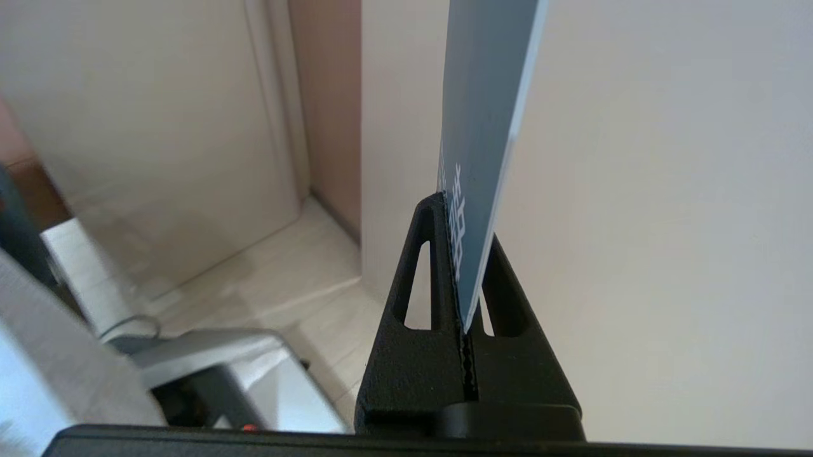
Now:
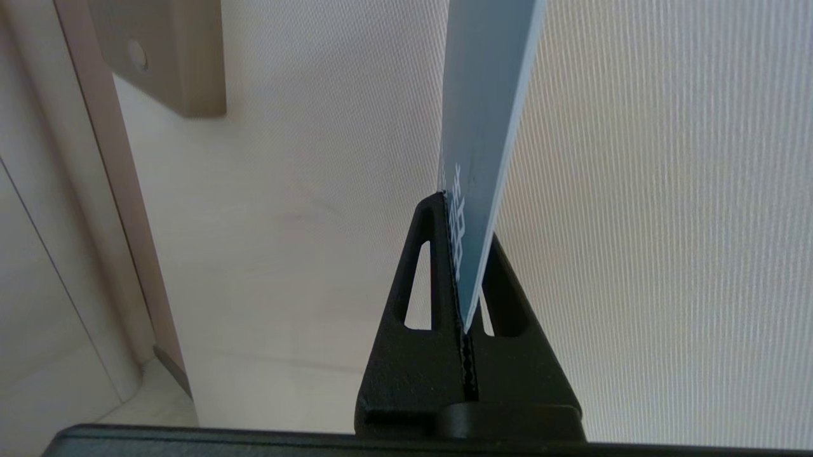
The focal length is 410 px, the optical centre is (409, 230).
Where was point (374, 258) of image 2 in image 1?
out of view
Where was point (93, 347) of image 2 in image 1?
[275, 165]
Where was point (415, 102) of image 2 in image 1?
out of view
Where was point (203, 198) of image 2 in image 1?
out of view
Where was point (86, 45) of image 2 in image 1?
out of view
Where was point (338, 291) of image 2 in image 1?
out of view
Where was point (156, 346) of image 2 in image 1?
[313, 186]
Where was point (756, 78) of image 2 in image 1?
out of view
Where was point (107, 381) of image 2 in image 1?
[281, 199]
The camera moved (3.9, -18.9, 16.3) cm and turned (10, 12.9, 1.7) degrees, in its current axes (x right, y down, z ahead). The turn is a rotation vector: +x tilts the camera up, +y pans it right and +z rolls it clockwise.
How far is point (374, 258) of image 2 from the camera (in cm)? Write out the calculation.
Same point in image 1: out of view, so can't triangulate
Estimated depth: about 17.1 cm
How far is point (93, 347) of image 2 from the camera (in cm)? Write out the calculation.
Same point in image 1: (275, 165)
Lens distortion: small
Without the rotation = (275, 165) rotated by (-10, -12.9, -1.7) degrees = (164, 240)
Disparity in y = 240 - 347 = -107 px
Pixels from centre = 240 - 230 = 10 px
Depth = (focal length * move down - pixels from centre * move ahead) / disparity = (410 * (-18.9) - 10 * 16.3) / (-107) = (-7749 - 163) / (-107) = -7912 / (-107) = 73.9 cm
